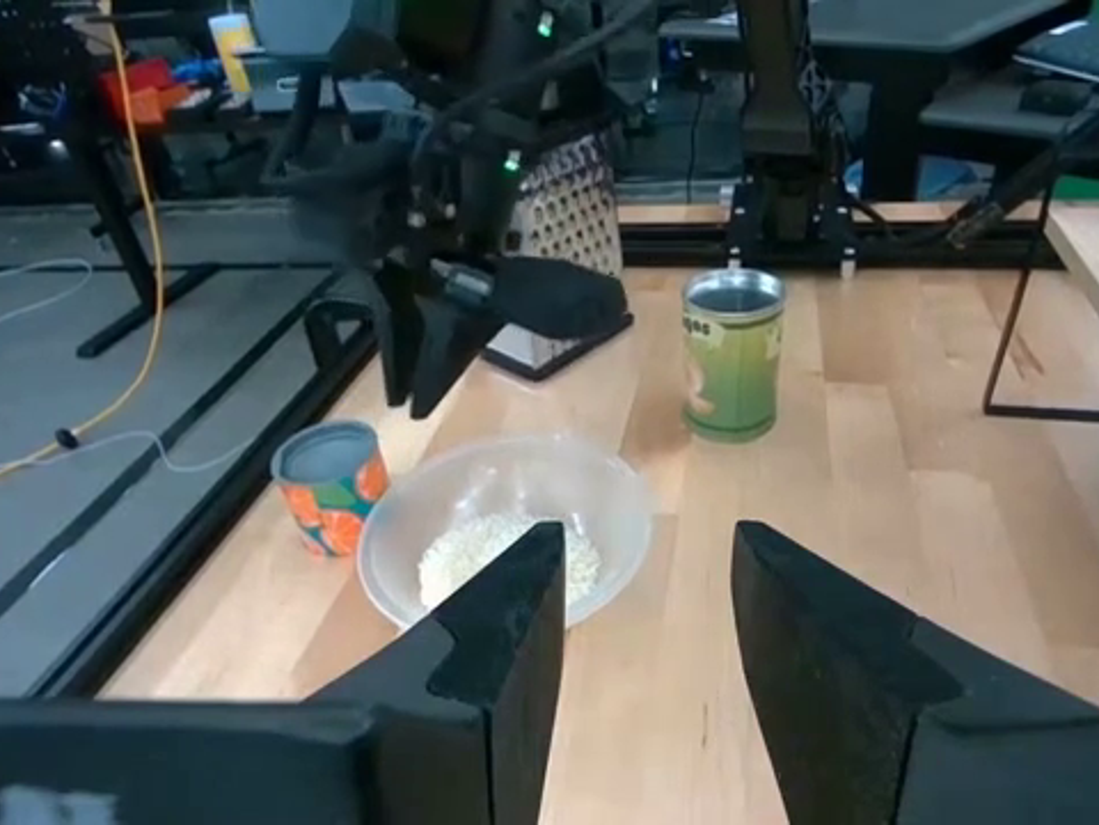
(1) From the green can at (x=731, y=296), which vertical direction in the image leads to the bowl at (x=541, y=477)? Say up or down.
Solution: down
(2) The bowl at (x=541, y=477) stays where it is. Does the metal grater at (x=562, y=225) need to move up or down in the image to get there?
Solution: down
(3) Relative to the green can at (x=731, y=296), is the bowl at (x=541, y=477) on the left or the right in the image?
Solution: left
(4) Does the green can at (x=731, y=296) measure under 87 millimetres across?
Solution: yes
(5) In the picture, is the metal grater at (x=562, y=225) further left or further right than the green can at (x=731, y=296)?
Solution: left
